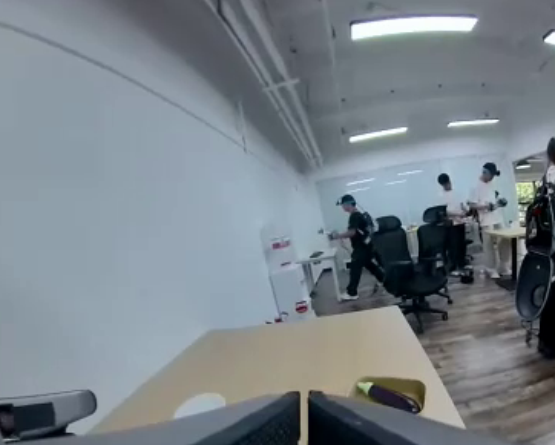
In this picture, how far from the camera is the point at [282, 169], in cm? That's 371.7 cm.
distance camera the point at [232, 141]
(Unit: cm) The point at [232, 141] sits about 210.6 cm away.
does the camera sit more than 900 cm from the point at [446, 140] No.
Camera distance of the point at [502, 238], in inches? Somewhere near 87.7 in.
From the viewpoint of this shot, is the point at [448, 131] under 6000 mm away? Yes.
